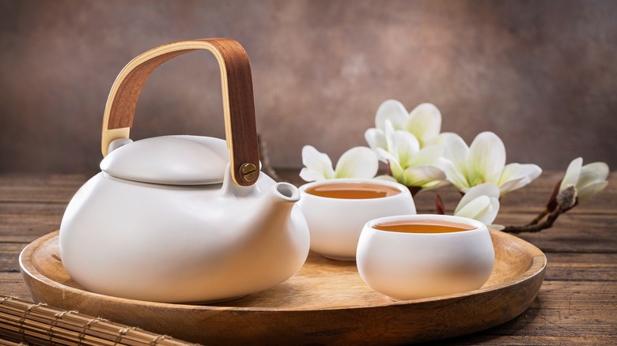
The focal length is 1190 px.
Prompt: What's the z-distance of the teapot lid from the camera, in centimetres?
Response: 75.3 cm.

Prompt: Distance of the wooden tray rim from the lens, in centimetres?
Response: 75.9 cm.

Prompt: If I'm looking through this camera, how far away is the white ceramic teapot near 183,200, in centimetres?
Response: 74.4 cm.

